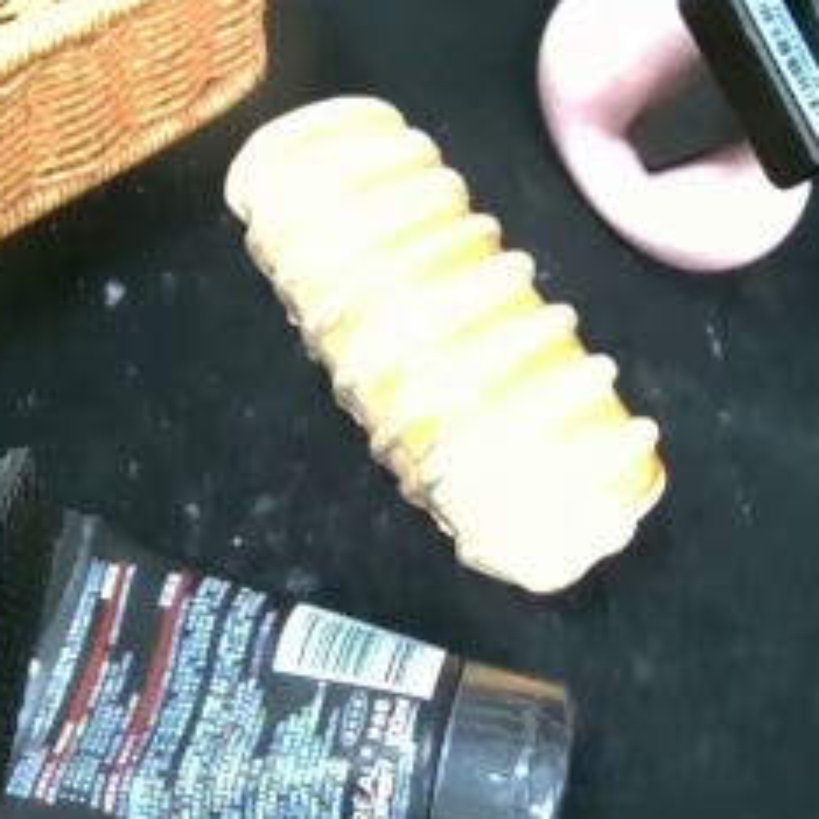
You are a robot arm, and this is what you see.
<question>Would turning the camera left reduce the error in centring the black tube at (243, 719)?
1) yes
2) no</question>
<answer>1</answer>
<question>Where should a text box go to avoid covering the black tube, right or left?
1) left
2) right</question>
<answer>2</answer>
